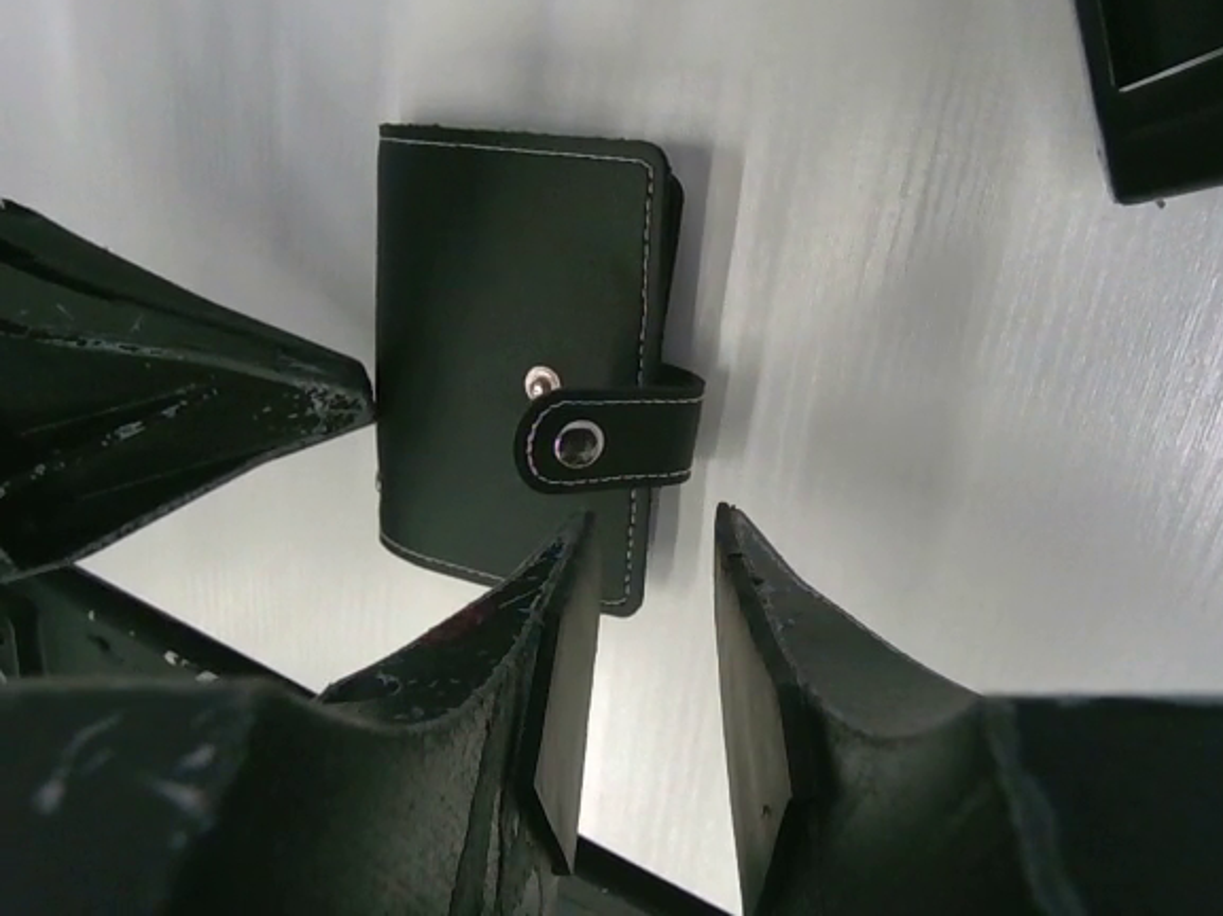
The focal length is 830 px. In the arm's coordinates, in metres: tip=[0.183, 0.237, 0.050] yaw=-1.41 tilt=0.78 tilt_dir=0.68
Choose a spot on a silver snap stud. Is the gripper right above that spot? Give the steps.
Silver snap stud: at (581, 437)
Spot straight below the gripper: (738, 470)
Offset right in the image ≈ -0.019 m
Offset up in the image ≈ 0.013 m
Image right, in the arm's axes = (cos(yaw), sin(yaw)) = (cos(-1.41), sin(-1.41)) = (0.160, -0.987)
Image up, in the arm's axes = (-sin(yaw), cos(yaw)) = (0.987, 0.160)
Move = offset right × image right + offset up × image up = -0.019 × (0.160, -0.987) + 0.013 × (0.987, 0.160) = (0.010, 0.021) m
Target = tip + move = (0.183, 0.237) + (0.010, 0.021) = (0.193, 0.258) m
Distance to move = √(0.010² + 0.021²) = 0.023 m
Lined up (within 0.02 m)? 0.023 ≥ 0.02, so no
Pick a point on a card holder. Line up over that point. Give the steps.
Card holder: at (535, 408)
Spot straight below the gripper: (738, 470)
Offset right in the image ≈ -0.025 m
Offset up in the image ≈ 0.019 m
Image right, in the arm's axes = (cos(yaw), sin(yaw)) = (cos(-1.41), sin(-1.41)) = (0.160, -0.987)
Image up, in the arm's axes = (-sin(yaw), cos(yaw)) = (0.987, 0.160)
Move = offset right × image right + offset up × image up = -0.025 × (0.160, -0.987) + 0.019 × (0.987, 0.160) = (0.015, 0.028) m
Target = tip + move = (0.183, 0.237) + (0.015, 0.028) = (0.198, 0.265) m
Distance to move = √(0.015² + 0.028²) = 0.032 m
Already lined up (within 0.02 m)? 0.032 ≥ 0.02, so no
